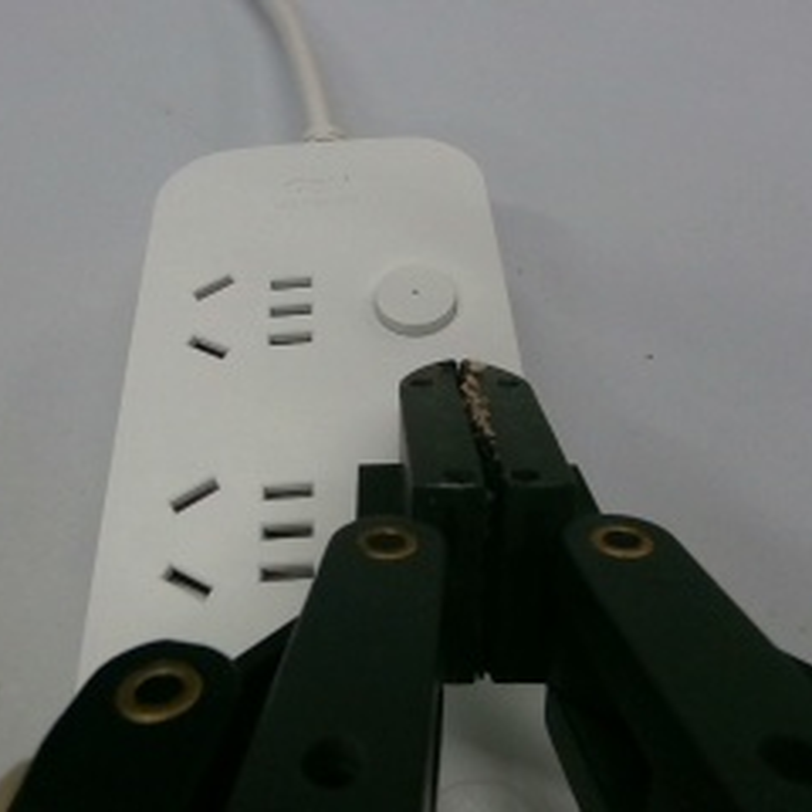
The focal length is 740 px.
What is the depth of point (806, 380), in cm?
15.4
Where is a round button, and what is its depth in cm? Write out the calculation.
Location: (417, 289)
Edge pixels: (377, 301), (455, 301)
Size in pixels = 455 - 377 = 78 px
True size ~ 1.3 cm
Distance from the camera = focal length * true size / size in pixels = 740 * 1.3 / 78 = 12.3 cm
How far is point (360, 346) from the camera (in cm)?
12.3
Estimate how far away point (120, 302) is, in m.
0.175
